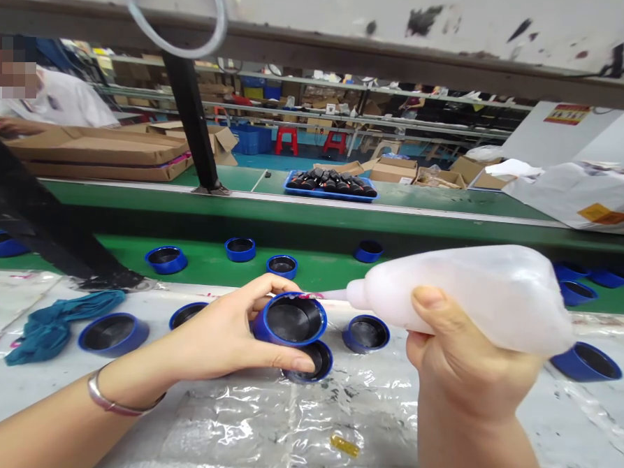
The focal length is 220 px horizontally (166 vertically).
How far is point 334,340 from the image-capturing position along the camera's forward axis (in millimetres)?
326

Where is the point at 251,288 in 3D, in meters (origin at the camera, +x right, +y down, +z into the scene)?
(-0.055, 0.066, 0.198)

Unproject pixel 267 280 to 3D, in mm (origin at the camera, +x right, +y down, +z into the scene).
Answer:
(-42, 58, 205)

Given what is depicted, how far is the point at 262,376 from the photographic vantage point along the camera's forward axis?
0.28 metres

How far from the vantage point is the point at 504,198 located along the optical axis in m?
0.97

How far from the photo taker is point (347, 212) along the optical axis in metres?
0.66

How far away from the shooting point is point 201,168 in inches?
23.43

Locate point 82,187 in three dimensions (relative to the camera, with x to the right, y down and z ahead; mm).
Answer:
(-691, -185, 655)

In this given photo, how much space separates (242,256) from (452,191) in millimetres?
973

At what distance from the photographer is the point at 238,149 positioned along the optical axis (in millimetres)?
3280

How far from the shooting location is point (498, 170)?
41.31 inches

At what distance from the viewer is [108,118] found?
1.01 m

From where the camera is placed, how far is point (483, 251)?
4.40 inches
